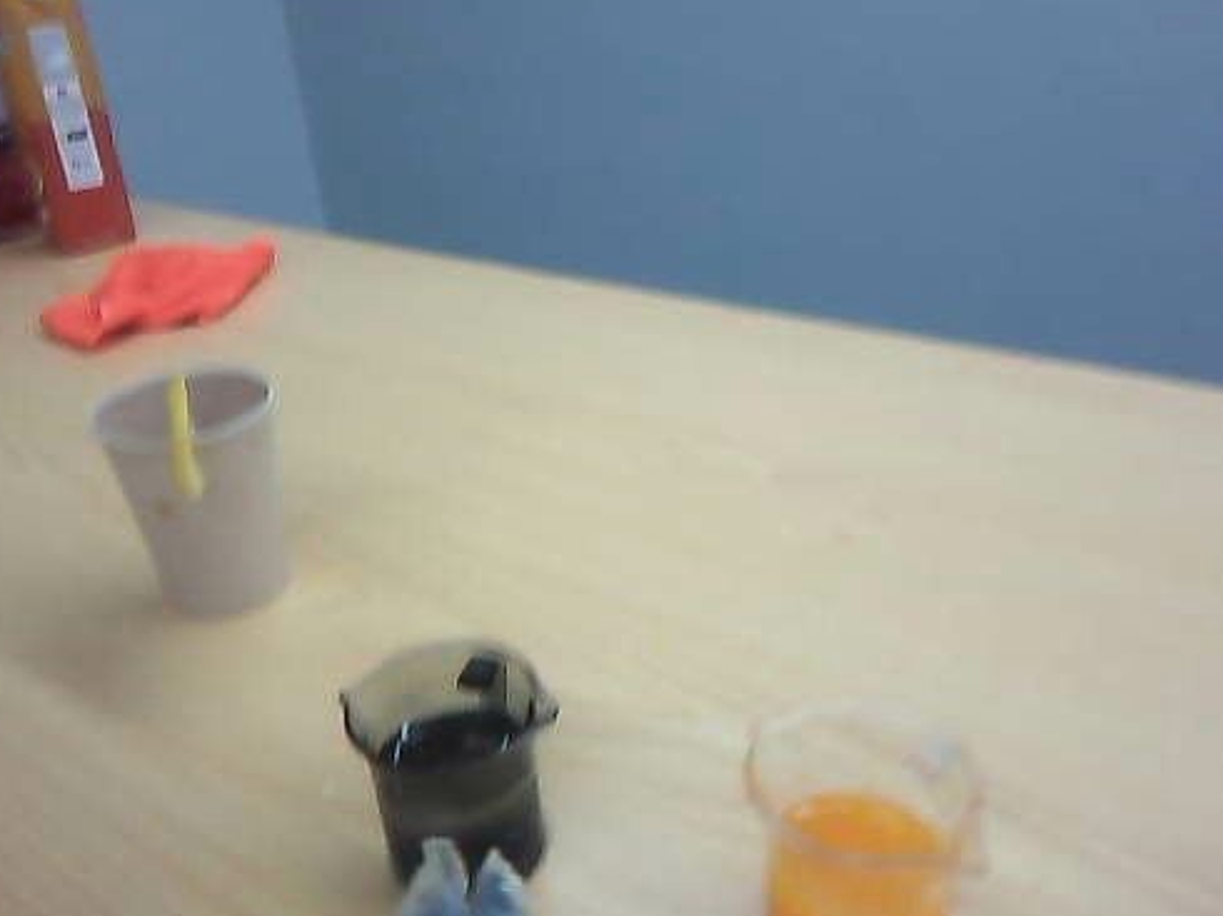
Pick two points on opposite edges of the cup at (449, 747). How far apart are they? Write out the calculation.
Actual size ≈ 6.6 cm
Opposite edges: (445, 642), (453, 842)
Size in pixels = sqrt((453 - 445)^2 + (842 - 642)^2) = 200 px
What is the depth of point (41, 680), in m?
0.463
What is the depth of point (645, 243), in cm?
206.9
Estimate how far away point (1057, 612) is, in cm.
45.5
